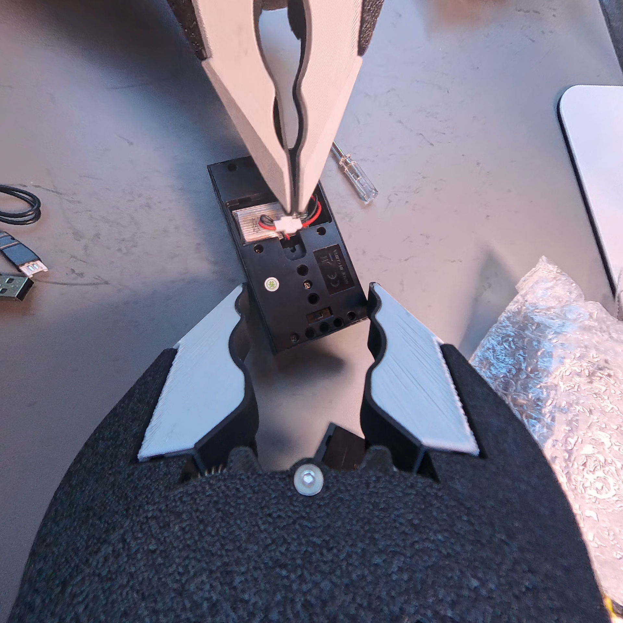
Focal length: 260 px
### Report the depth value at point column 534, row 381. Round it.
14 centimetres

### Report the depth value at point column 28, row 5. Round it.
15 centimetres

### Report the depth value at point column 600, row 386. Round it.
14 centimetres

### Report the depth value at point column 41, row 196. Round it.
14 centimetres

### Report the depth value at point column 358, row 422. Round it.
15 centimetres

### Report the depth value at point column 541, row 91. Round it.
22 centimetres

